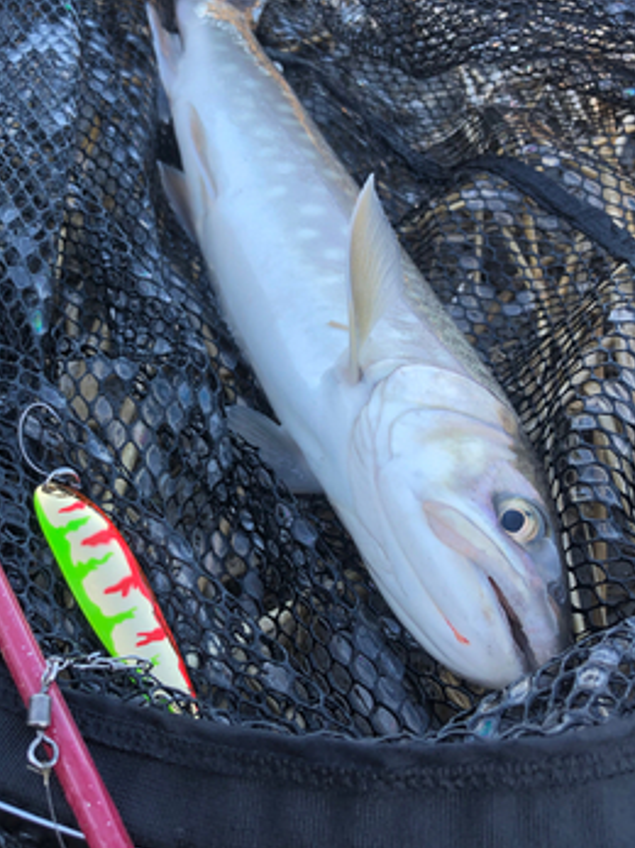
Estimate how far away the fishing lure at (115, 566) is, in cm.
20.2
